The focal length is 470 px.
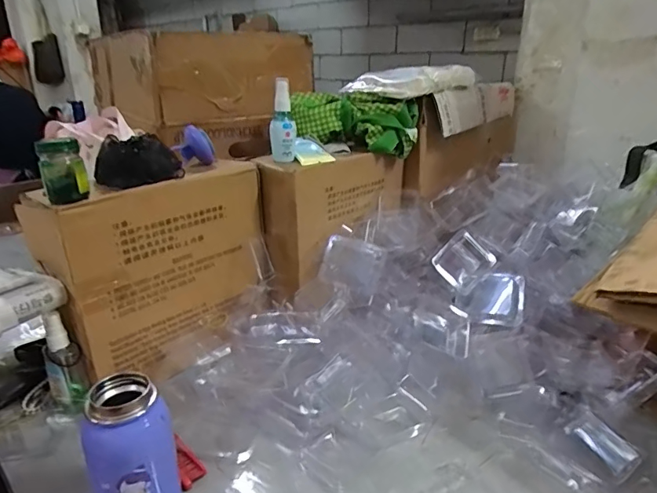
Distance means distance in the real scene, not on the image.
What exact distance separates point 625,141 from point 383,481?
2.498 ft

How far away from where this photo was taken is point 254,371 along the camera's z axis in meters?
0.634

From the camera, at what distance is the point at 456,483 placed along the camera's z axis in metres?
0.505

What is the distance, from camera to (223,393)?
0.623m

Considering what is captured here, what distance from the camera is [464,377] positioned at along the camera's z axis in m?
0.627

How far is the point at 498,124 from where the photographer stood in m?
0.989

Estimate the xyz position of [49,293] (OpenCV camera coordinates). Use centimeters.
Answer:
(-32.9, 5.5, 57.3)

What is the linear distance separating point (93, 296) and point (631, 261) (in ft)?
2.077

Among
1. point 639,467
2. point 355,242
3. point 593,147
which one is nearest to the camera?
point 639,467

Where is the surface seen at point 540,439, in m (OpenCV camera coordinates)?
(0.247, 0.224, 0.541)

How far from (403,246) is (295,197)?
19.6 centimetres

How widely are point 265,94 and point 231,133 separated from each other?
102 millimetres

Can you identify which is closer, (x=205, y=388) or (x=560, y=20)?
(x=205, y=388)

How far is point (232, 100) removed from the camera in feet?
2.962

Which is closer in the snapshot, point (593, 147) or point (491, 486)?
point (491, 486)

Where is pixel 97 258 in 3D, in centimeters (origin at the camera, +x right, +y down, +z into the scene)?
(-27.9, 1.5, 58.3)

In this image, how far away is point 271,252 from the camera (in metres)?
0.778

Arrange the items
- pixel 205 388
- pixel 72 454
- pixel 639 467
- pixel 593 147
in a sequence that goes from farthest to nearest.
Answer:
pixel 593 147 > pixel 205 388 > pixel 72 454 > pixel 639 467

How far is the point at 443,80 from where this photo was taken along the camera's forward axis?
810 mm

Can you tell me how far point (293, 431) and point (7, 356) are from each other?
1.509 ft

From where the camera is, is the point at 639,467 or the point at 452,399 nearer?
the point at 639,467

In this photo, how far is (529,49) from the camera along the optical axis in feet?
3.299

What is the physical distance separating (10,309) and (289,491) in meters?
0.369
